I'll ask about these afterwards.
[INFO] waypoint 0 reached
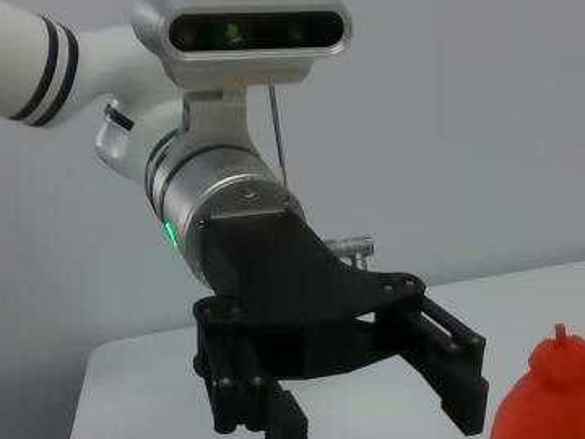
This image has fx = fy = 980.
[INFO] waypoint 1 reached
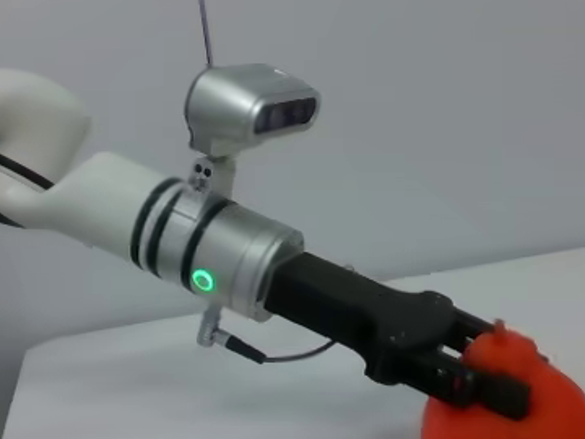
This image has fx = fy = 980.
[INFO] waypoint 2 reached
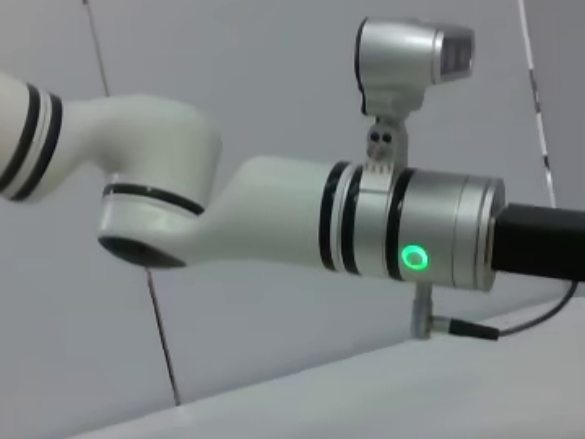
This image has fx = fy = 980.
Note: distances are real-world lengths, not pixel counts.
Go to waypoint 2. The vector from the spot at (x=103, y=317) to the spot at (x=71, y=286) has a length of 4 cm.
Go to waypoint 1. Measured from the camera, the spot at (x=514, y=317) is 75 cm away.
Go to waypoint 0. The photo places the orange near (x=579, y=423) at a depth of 47 cm.
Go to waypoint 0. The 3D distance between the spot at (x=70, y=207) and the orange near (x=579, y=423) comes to 49 cm.
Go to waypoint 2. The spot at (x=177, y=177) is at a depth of 54 cm.
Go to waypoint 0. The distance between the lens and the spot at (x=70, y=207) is 82 cm.
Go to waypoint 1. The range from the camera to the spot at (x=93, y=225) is 56 cm.
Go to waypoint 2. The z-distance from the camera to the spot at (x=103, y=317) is 85 cm.
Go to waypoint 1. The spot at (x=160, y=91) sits 81 cm from the camera.
